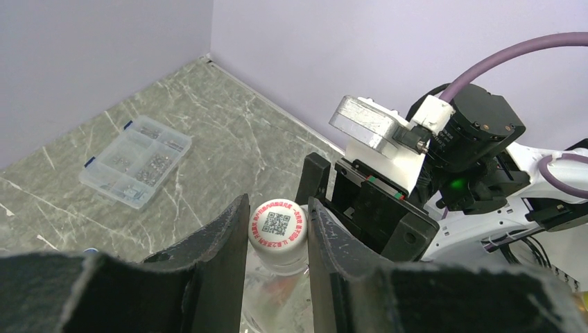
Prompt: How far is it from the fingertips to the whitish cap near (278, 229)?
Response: It's 1.9 cm.

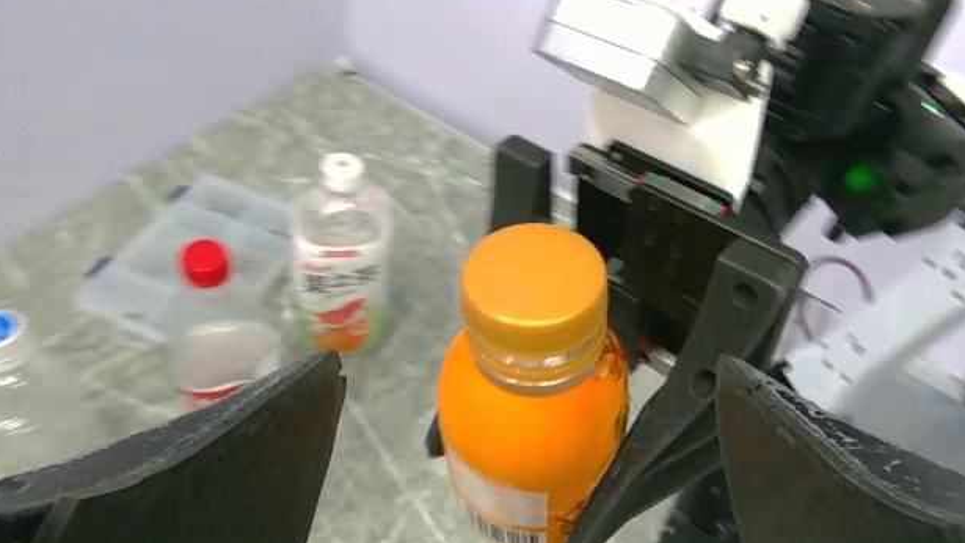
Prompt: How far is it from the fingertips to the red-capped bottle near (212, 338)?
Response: It's 43.3 cm.

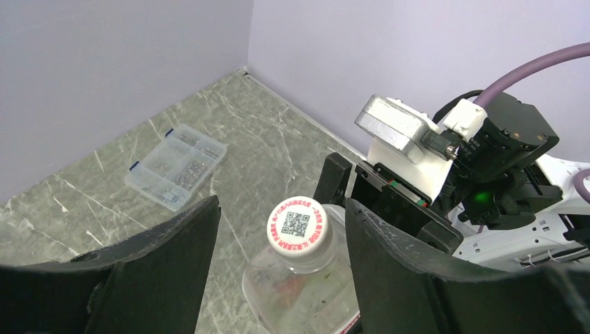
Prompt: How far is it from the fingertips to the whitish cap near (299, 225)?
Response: It's 1.6 cm.

